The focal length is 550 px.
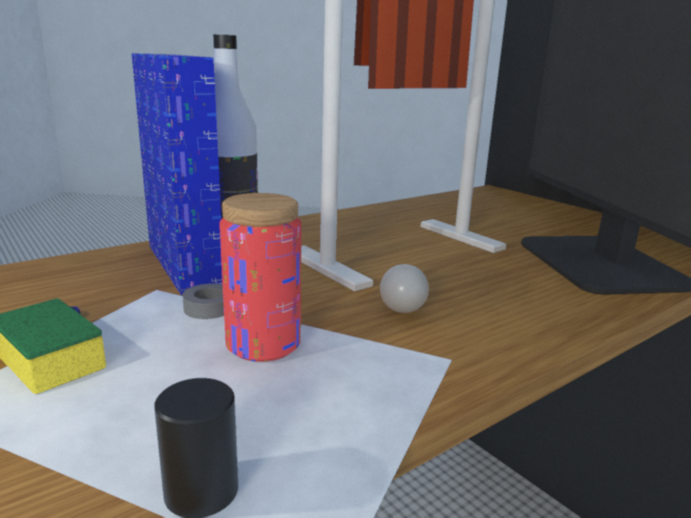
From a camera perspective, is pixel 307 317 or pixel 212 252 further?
pixel 212 252

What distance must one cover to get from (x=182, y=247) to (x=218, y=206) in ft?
0.211

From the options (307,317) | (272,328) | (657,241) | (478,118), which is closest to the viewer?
(272,328)

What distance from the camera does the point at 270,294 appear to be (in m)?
0.504

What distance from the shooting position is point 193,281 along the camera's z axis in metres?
0.673

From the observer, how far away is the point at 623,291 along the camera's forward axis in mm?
719

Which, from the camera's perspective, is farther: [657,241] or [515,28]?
[515,28]

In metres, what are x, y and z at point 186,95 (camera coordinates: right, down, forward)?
(-0.173, -0.178, 0.599)

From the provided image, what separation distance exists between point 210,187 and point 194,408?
1.182 ft

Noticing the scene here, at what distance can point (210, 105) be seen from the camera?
61.5 cm

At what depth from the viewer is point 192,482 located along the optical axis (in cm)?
34.0

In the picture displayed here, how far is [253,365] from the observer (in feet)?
1.727

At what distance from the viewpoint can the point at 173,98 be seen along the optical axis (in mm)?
594

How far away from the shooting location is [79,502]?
0.362 m

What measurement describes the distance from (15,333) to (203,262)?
0.227m

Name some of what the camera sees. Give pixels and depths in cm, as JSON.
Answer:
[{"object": "sponge", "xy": [50, 344], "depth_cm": 47.1}, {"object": "box", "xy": [180, 164], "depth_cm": 62.0}, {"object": "monitor", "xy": [617, 138], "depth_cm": 77.6}]

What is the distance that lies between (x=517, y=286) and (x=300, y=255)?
13.76 inches

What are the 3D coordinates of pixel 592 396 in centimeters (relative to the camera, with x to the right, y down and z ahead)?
(54.4, 30.3, 121.0)
